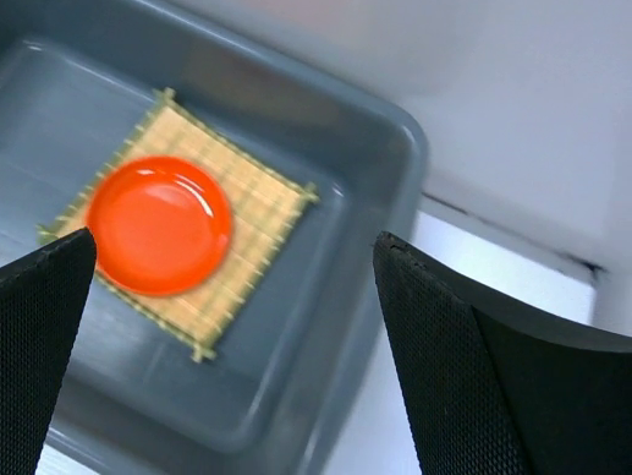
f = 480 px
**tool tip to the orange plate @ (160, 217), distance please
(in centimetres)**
38.5 cm

